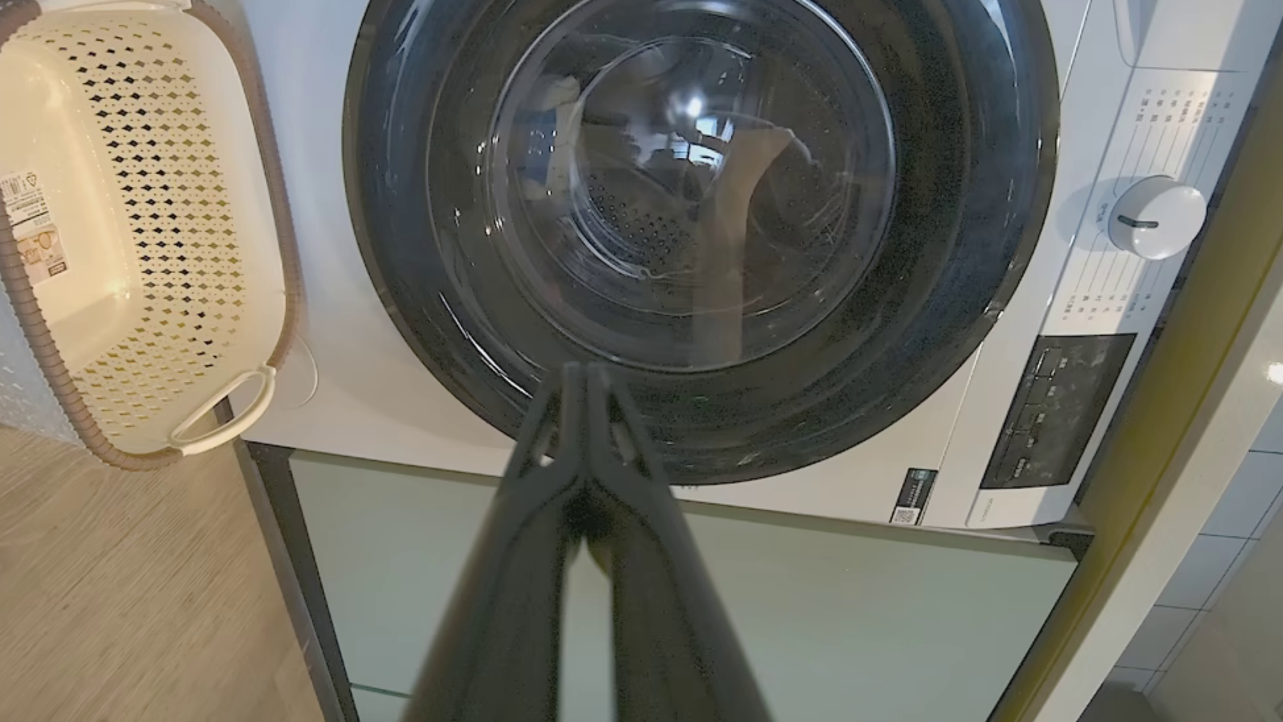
**how wide would u say the white dial seen at (1158,214) is
1) 2.8 cm
2) 5.6 cm**
2) 5.6 cm

**How far from the camera would you say the white washing machine seen at (760,106) is?
1) 27.1 cm
2) 44.5 cm**
2) 44.5 cm

**For this image, determine the depth of the white dial seen at (1158,214).
1) 40.3 cm
2) 22.6 cm
3) 128.0 cm
4) 71.8 cm**
1) 40.3 cm

**Please tell me the depth of the basket seen at (52,132) as seen from the camera.
1) 21.4 cm
2) 46.4 cm**
2) 46.4 cm

